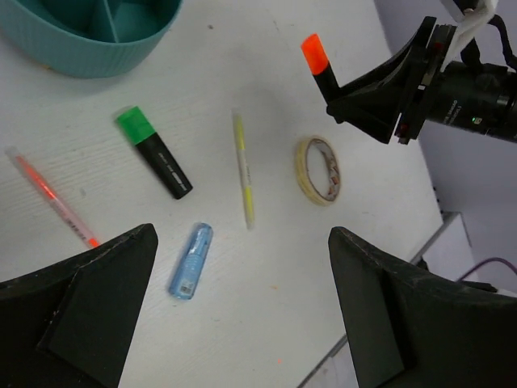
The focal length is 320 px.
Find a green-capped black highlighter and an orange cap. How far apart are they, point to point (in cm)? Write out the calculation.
Green-capped black highlighter: at (133, 123), depth ≈ 32.0 cm
Orange cap: at (313, 50), depth ≈ 31.5 cm
Offset in the image plane ≈ 19.4 cm
Depth offset = 32.0 - 31.5 = 0.5 cm
Straight-line distance = √(offset in the image plane² + depth offset²) = √(19.4² + 0.5²) = 19.4 cm
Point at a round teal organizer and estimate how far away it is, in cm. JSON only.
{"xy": [81, 38], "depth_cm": 22.5}
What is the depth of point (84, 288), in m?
0.088
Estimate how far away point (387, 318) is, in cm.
8.5
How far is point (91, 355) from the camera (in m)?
0.092
